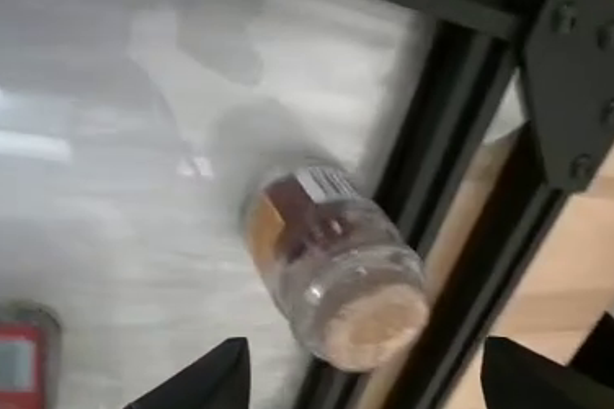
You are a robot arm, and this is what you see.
(1) If I want the fingers aimed exactly at the small round jar located at column 332, row 265, how do I shift them without going forward?
Solution: Adjust 1 cm left and 1 cm up.
